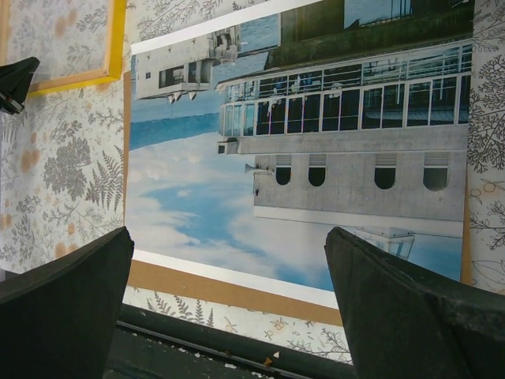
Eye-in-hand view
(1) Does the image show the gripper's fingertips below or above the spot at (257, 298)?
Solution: above
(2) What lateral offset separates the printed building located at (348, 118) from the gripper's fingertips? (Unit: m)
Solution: right: 0.106 m
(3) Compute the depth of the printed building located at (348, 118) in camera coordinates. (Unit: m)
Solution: 0.303 m
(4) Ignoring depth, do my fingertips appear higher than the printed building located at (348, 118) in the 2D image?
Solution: no
